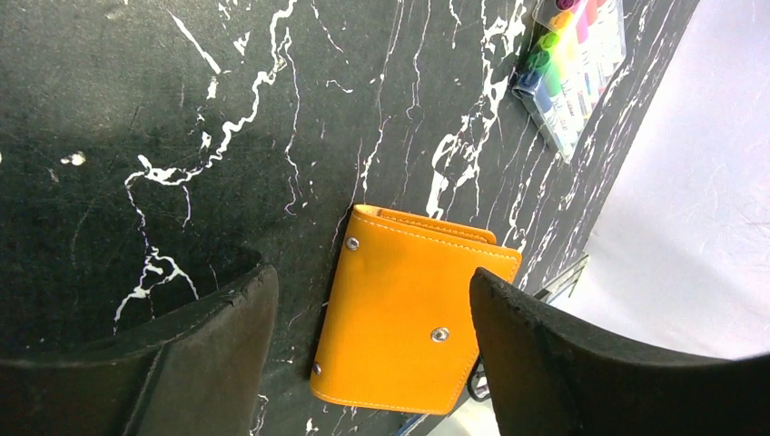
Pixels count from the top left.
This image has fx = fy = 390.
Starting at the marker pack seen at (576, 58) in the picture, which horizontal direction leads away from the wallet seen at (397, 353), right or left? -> right
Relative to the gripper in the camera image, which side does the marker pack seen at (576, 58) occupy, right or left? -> right
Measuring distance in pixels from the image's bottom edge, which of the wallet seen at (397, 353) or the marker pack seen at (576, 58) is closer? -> the wallet
